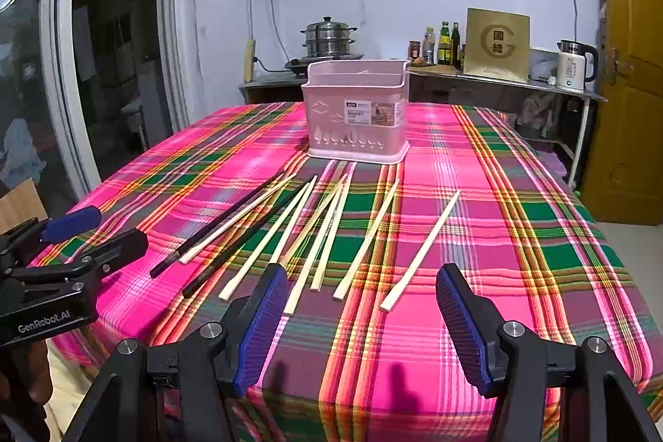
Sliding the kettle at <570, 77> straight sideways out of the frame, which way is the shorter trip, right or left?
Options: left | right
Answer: right
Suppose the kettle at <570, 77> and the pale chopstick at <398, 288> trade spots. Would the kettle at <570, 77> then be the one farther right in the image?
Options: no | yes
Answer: no
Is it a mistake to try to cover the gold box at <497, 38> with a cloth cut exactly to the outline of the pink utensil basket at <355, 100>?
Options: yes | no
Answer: yes
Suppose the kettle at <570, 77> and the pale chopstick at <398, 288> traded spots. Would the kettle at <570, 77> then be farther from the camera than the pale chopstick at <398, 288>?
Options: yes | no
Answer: no
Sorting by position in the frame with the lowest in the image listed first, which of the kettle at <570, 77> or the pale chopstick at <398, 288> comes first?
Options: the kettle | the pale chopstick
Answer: the pale chopstick
